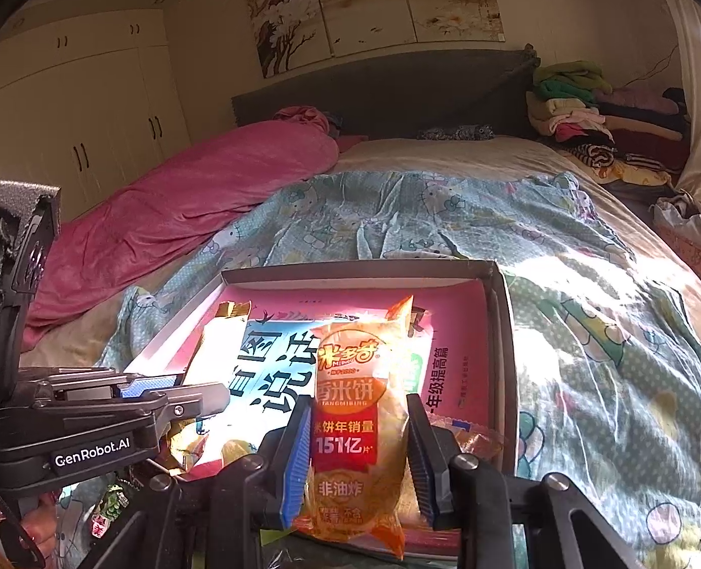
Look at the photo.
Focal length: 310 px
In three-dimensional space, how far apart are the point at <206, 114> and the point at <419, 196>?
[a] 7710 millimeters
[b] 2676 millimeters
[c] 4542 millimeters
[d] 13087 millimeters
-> b
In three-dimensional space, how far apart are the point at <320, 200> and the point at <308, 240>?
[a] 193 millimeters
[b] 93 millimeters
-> a
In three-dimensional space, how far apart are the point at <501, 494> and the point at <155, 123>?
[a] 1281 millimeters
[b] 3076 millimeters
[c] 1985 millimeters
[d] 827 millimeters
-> b
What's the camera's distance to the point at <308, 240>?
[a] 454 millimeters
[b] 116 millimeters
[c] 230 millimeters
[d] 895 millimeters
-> a
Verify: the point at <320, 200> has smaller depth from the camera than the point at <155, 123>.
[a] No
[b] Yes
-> b
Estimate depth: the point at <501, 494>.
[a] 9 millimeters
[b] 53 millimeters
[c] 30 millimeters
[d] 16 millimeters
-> b
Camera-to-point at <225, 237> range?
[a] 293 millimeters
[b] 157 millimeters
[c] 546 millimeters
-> c
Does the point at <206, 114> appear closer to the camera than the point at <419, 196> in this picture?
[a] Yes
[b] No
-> b
